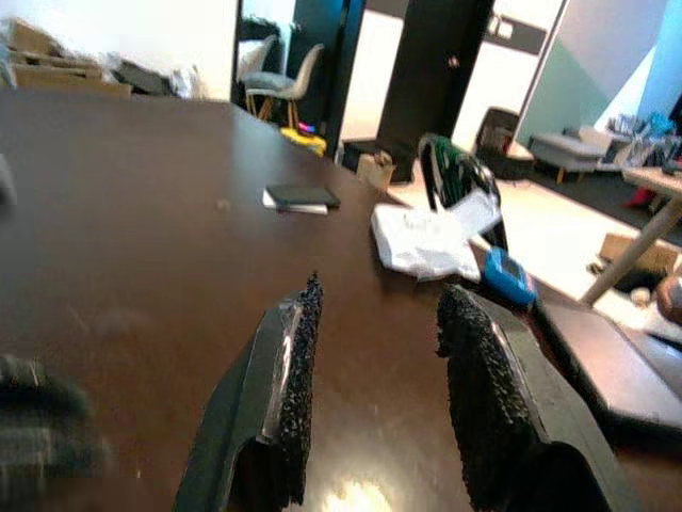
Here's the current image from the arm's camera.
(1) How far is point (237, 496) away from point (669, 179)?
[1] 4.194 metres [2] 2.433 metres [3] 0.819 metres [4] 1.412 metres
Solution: [4] 1.412 metres
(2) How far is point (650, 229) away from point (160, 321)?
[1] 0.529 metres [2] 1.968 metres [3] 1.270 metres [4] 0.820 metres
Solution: [3] 1.270 metres
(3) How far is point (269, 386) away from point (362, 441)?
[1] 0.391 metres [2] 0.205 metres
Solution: [2] 0.205 metres
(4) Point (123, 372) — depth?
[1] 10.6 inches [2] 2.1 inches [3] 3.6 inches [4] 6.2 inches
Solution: [1] 10.6 inches
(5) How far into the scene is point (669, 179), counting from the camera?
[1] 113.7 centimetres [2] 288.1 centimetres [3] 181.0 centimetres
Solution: [1] 113.7 centimetres
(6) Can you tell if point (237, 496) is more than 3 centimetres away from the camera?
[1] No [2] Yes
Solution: [2] Yes
